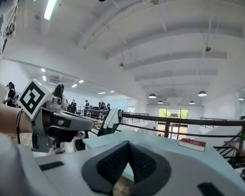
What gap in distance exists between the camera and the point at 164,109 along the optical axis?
5.923 metres

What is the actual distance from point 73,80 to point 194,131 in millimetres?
10128

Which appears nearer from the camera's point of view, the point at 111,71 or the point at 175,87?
the point at 111,71

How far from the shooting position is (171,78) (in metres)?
4.536

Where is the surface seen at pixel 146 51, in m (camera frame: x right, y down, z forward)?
(1.098, -2.265, 3.109)

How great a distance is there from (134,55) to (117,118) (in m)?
3.461

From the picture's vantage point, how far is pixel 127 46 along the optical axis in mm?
2827

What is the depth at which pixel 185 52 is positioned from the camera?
248.1 centimetres

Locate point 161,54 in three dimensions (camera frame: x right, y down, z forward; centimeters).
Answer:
(188.0, -224.0, 314.0)

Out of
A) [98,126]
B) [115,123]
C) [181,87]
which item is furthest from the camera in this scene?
[181,87]

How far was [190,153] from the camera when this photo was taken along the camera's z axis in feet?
1.153

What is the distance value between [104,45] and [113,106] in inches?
172.40

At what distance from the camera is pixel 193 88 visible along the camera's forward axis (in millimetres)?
4376

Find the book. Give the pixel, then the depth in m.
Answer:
(192, 144), 0.437 m

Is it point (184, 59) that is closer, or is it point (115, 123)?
point (115, 123)

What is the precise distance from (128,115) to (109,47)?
314.2 centimetres

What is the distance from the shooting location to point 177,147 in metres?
0.505

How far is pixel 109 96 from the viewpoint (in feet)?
21.708
